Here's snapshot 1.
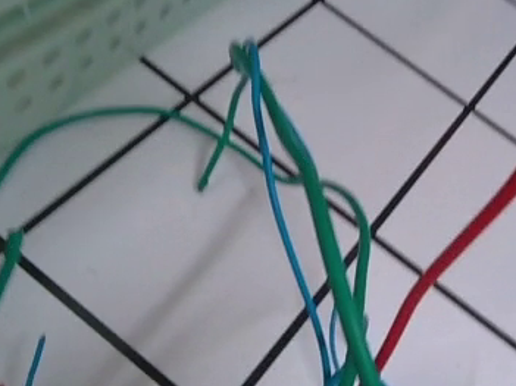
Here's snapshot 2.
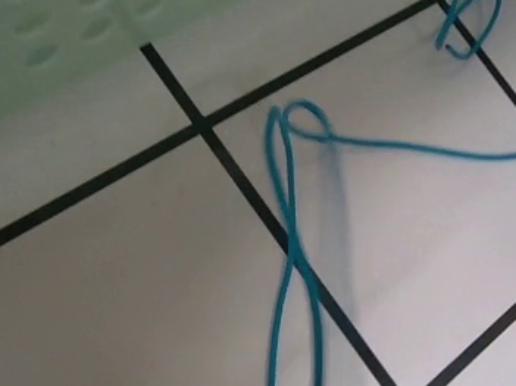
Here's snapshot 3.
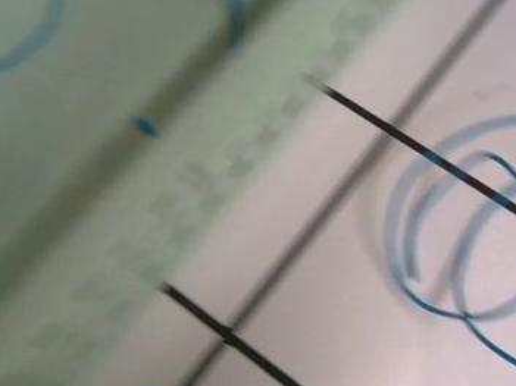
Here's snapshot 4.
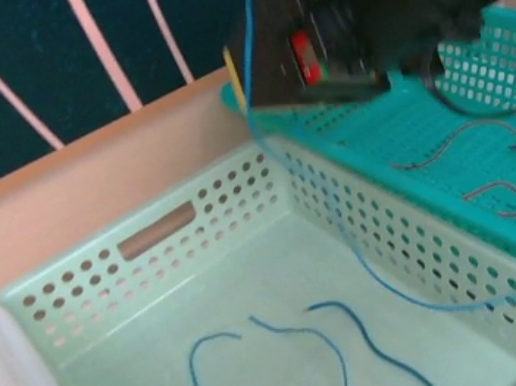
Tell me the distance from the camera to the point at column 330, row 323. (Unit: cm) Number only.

42.6

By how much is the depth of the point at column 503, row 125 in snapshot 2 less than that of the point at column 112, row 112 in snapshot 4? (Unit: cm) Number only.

31.9

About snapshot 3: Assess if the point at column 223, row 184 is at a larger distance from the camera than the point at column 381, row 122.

no

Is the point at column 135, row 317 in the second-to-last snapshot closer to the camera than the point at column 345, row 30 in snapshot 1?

yes

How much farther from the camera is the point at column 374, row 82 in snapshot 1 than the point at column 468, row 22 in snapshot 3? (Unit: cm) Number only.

4.8

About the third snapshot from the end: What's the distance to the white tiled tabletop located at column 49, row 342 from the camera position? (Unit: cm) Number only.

14.6

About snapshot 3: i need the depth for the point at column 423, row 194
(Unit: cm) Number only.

21.3

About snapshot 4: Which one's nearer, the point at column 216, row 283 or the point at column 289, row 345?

point at column 289, row 345

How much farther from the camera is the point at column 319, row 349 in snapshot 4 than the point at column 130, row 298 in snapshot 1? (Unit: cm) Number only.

19.3

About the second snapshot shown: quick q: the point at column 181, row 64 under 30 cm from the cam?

yes

